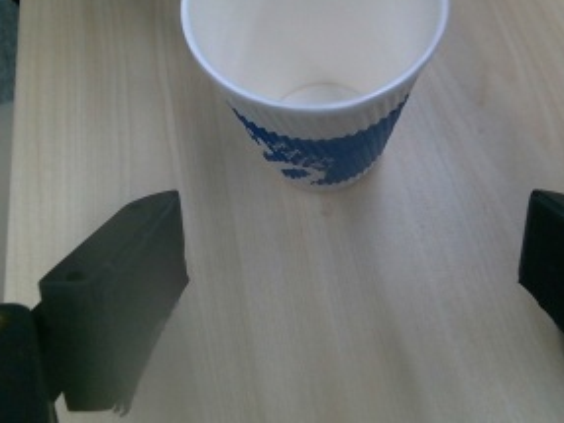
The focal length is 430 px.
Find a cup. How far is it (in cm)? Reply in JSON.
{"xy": [317, 60], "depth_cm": 20.3}
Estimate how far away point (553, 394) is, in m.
0.164
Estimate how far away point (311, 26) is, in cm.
18.2
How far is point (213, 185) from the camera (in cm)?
20.4
